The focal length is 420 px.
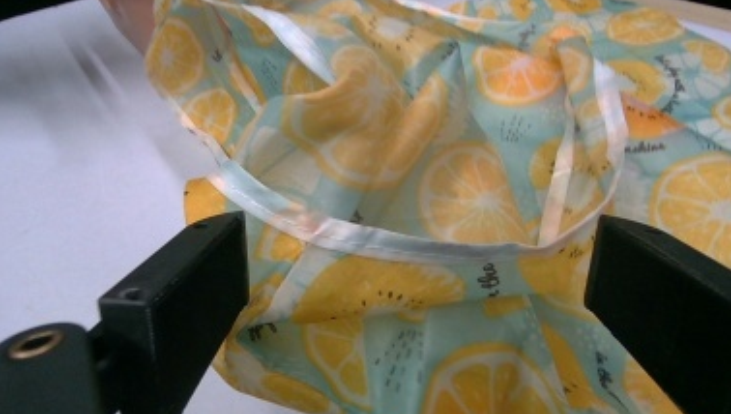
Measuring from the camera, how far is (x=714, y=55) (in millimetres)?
259

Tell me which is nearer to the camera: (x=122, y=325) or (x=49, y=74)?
(x=122, y=325)

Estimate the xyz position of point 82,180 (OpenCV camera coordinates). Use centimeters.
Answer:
(-18.0, -1.7, 27.0)

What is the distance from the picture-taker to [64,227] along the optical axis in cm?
24.2

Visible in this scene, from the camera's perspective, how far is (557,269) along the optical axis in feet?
0.531

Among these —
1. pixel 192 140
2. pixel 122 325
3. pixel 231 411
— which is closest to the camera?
pixel 122 325

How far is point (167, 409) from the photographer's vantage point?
0.066m

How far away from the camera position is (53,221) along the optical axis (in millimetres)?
247

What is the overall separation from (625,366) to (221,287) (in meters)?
0.129

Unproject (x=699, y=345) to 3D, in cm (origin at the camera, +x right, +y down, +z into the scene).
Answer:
(5.4, 2.2, 6.7)

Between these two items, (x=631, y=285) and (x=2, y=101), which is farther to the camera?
(x=2, y=101)

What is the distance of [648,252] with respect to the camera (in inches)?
2.99

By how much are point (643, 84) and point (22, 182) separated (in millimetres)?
407

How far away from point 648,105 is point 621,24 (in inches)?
4.39

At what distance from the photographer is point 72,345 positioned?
0.057 meters

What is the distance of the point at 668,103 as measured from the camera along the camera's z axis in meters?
0.249

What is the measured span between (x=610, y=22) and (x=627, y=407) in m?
0.289
